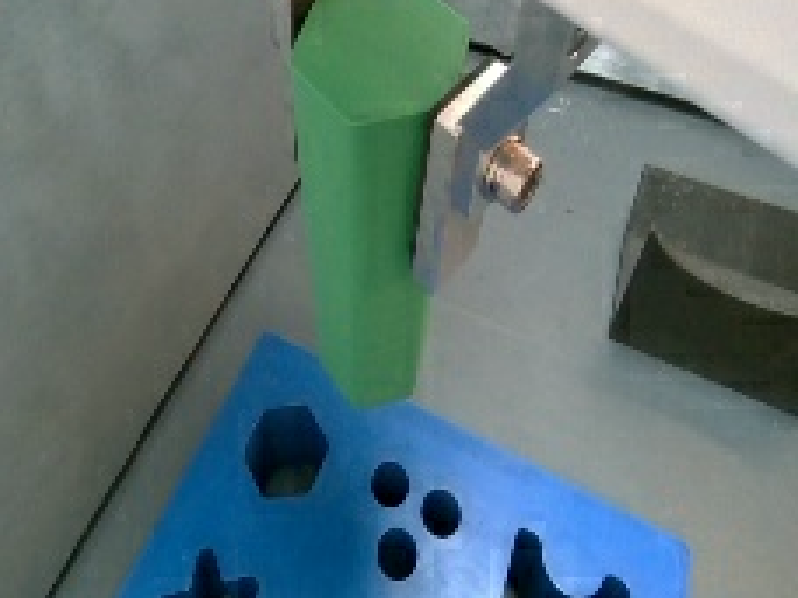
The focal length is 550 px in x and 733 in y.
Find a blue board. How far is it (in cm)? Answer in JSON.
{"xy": [400, 557], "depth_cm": 26.9}
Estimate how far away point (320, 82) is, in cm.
11.6
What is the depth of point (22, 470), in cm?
29.1
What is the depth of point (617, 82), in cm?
50.0
